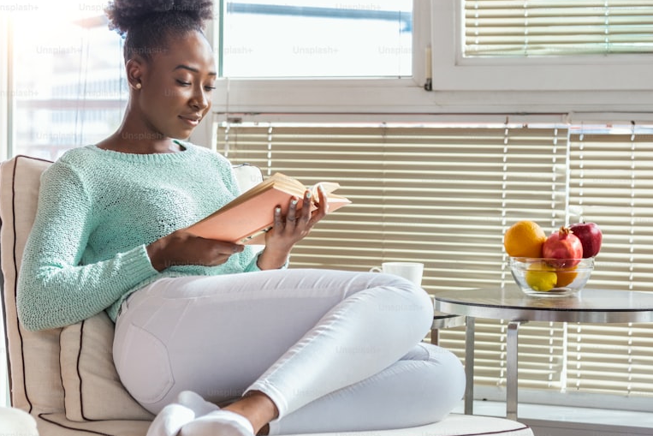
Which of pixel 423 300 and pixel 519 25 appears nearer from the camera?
pixel 423 300

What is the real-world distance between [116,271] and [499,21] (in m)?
1.46

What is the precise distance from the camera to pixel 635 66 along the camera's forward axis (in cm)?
253

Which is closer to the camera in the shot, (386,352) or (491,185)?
(386,352)

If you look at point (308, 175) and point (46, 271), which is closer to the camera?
point (46, 271)

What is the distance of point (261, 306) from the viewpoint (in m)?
1.61

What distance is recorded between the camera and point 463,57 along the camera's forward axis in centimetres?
267

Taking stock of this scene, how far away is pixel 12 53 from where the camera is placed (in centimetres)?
297

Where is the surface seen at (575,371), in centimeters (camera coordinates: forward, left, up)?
(262, -71, -44)

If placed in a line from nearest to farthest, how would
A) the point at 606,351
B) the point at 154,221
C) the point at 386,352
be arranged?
the point at 386,352 → the point at 154,221 → the point at 606,351

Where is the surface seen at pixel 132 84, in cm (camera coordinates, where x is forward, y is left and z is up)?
(206, 44, 30)

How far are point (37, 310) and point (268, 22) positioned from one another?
1504mm

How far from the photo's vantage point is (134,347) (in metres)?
1.64

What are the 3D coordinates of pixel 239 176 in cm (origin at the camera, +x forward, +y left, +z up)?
(229, 22, 10)

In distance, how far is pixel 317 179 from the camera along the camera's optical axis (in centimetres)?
280

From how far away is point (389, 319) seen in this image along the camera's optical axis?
5.09 feet

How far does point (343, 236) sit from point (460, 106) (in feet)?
1.73

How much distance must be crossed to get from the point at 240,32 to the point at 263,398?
5.75ft

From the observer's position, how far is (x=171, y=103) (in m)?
2.03

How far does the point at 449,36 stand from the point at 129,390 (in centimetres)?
150

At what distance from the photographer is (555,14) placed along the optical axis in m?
2.60

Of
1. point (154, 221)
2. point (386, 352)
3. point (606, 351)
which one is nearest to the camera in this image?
point (386, 352)

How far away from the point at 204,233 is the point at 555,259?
83 centimetres
